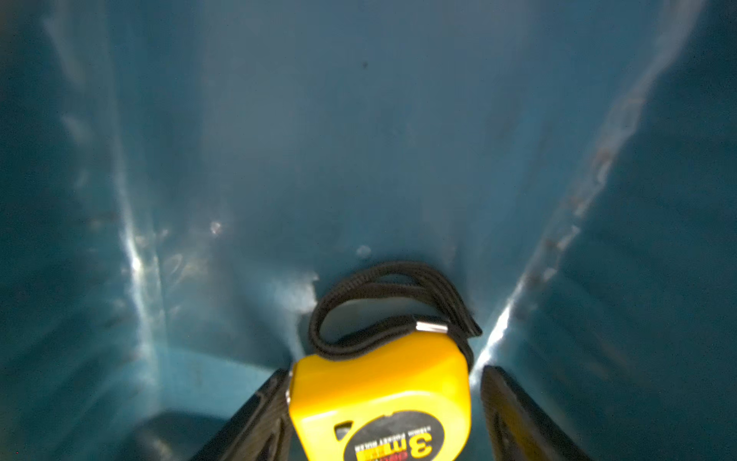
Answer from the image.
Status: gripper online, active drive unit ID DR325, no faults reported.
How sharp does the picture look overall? It is rather soft and slightly blurry, especially toward the edges.
how far away is the surface at (x=363, y=393) from the camera in this shot approx. 3.0 inches
At what distance from the camera does the tape measure located at (x=378, y=395) appear? approx. 3.0 inches
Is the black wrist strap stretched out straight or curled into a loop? Curled into a loop
Taking depth into account, what's the distance between the tape measure located at (x=378, y=395) and the surface at (x=363, y=393)? approx. 0.2 inches
If I'm looking through this camera, how far away is the surface at (x=252, y=439)? approx. 2.8 inches
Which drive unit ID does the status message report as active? DR325
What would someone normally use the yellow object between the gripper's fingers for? Measuring lengths
